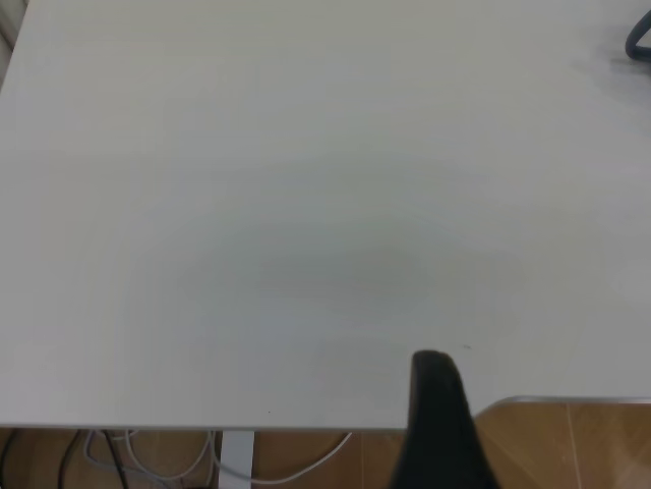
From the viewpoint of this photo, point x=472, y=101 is 0.57 meters away.
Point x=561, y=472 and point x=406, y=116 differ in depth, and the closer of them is point x=406, y=116.
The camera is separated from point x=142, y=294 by 0.49 meters.
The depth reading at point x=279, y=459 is 1.24 meters.
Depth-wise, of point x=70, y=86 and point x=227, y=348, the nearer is point x=227, y=348.
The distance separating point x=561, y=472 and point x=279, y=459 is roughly 0.56 meters.
